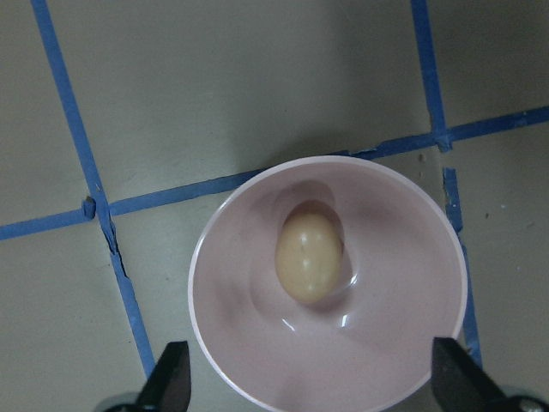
Input: is it lined up with the pink bowl at pixel (352, 352) within 0.04 m or not
Yes or no?
Output: No
Input: Distance from the jaw tips to the pink bowl at pixel (352, 352) along the approach axis in m?
Output: Roughly 0.096 m
